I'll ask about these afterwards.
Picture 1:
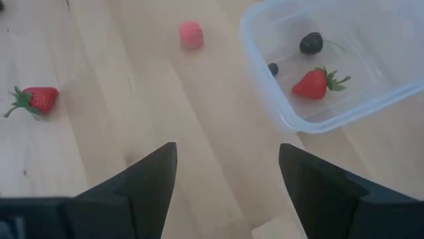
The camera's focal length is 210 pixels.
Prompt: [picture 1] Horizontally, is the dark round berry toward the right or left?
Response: right

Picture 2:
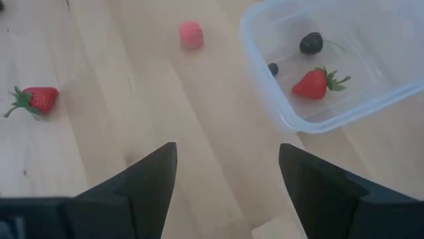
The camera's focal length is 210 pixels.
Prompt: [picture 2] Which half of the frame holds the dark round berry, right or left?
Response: right

